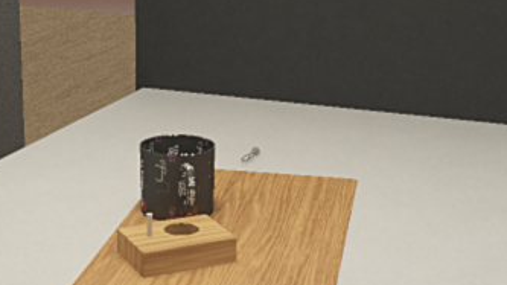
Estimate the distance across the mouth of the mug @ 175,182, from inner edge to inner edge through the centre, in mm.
70 millimeters

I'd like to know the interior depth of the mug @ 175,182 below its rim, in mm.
63 millimeters

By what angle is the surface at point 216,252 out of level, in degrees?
90°

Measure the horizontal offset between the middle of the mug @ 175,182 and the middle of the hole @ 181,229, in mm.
110 millimeters

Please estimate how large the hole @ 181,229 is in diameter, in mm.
31 millimeters

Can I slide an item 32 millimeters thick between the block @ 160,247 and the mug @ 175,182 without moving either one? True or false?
false

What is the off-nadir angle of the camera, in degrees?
74°

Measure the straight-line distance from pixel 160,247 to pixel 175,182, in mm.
119 millimeters

